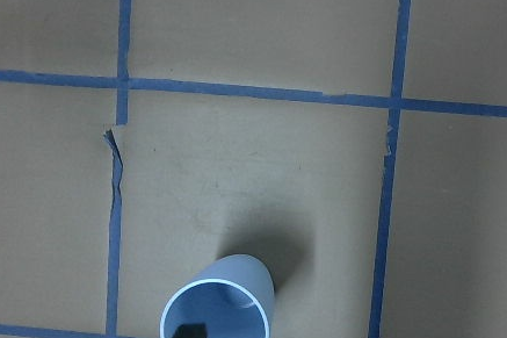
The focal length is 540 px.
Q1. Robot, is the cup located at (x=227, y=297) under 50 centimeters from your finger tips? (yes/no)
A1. Yes

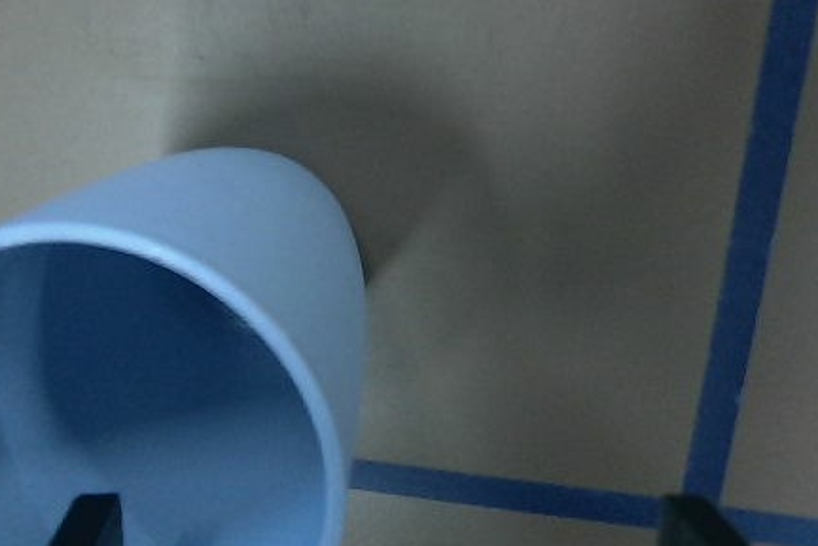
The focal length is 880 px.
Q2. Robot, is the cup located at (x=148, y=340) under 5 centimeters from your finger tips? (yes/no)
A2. No

